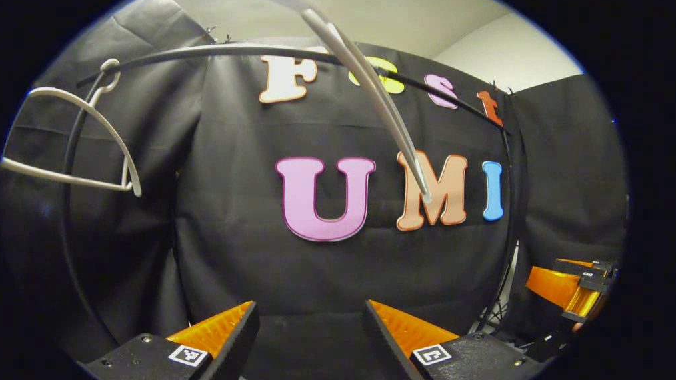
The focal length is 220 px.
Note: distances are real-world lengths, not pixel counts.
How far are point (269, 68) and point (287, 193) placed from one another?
0.54 m

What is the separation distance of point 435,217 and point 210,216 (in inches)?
27.31

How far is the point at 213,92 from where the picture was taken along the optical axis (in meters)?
0.57

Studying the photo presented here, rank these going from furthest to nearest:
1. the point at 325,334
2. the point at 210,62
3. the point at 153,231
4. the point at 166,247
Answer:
1. the point at 210,62
2. the point at 325,334
3. the point at 166,247
4. the point at 153,231

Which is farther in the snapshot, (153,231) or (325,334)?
(325,334)

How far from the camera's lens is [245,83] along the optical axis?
616 millimetres

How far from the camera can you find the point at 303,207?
58.3 centimetres

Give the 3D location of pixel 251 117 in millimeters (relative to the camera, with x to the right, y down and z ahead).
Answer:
(-264, -267, 600)

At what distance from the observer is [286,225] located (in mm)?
566

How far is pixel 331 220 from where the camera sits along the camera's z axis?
1.946ft

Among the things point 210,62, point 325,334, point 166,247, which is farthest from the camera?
point 210,62

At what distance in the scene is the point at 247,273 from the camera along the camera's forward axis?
1.685 ft

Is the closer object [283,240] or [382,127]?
[283,240]

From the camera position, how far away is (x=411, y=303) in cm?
60.8

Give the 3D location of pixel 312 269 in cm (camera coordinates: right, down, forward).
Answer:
(-7.0, 25.6, 56.6)

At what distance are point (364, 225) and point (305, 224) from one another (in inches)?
6.75

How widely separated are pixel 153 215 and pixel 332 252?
1.703 ft

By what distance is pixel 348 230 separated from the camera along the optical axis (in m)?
0.60

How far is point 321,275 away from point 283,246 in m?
0.15

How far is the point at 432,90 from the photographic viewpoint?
0.946 ft

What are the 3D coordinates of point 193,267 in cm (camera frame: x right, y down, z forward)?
(-41.2, 24.9, 46.8)

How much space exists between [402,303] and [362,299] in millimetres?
151
